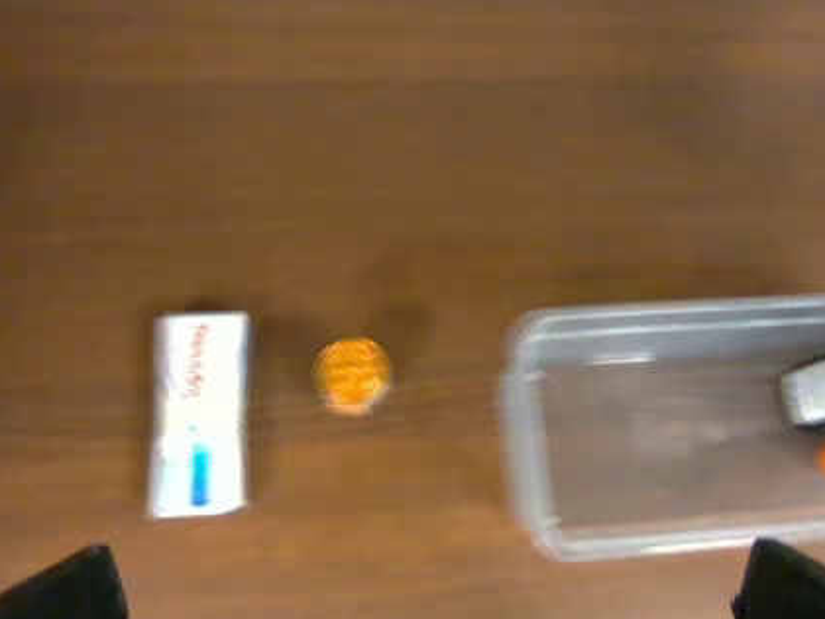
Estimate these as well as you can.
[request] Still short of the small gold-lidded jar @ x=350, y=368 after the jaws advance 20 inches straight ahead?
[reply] no
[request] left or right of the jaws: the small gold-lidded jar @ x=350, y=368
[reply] Looks like left.
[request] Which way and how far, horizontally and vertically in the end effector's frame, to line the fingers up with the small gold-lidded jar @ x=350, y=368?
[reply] Move the gripper 2.0 inches left and 4.1 inches down.
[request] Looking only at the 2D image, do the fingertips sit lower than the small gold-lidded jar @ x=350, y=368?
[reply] Yes.
